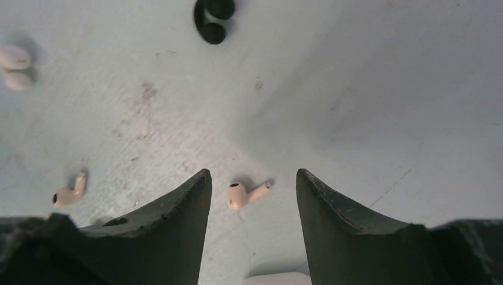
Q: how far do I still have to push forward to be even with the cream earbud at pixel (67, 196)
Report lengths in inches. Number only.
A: 0.3
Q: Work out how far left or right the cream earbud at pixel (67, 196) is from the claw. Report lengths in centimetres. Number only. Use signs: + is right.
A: -13.9
